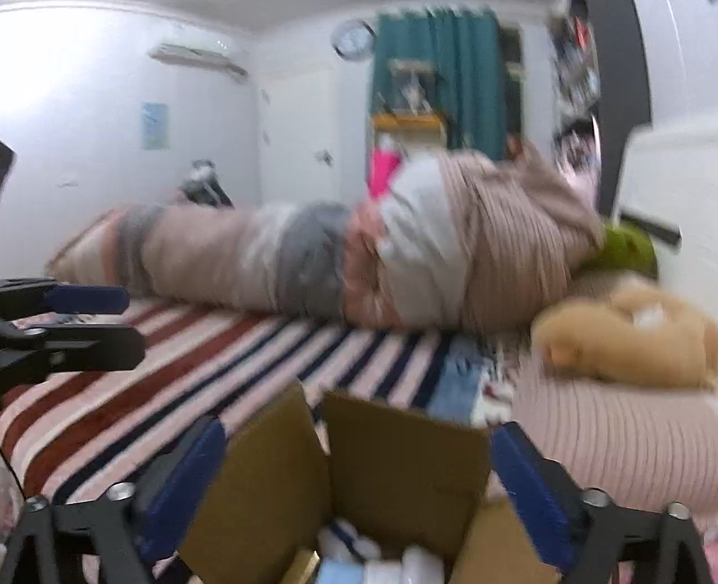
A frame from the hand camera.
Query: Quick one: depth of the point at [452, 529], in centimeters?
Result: 21.6
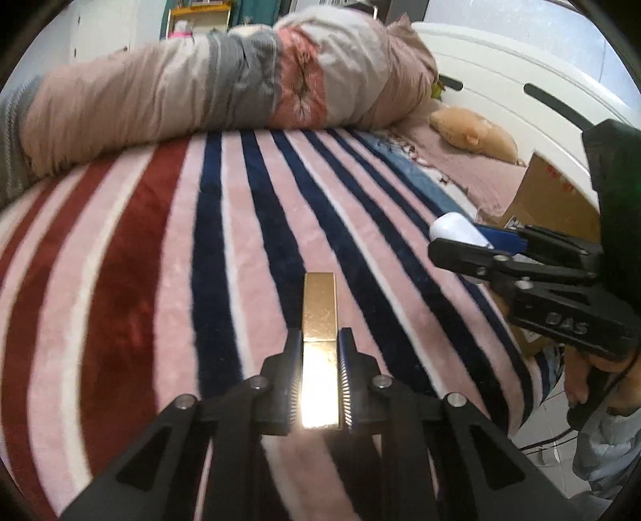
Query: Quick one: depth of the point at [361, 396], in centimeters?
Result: 7.4
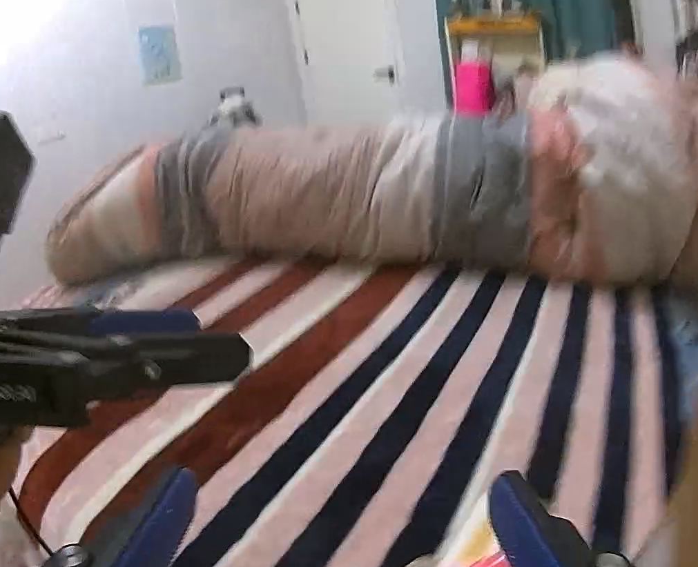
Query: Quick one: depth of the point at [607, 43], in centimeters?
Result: 200.9
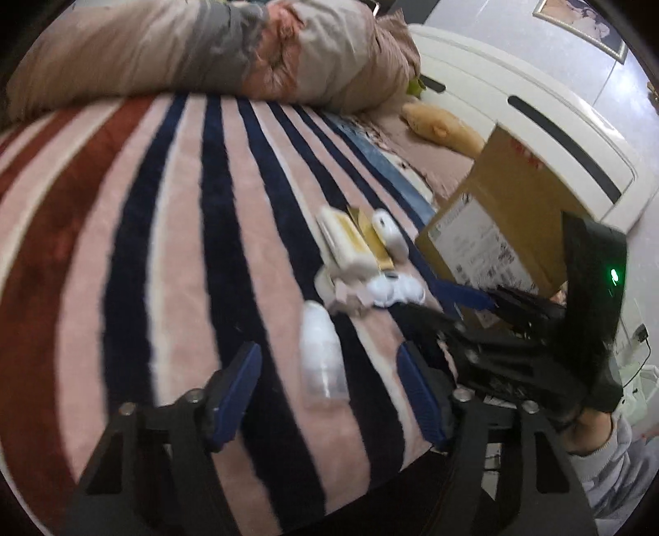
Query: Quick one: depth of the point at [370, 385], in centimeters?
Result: 15.5
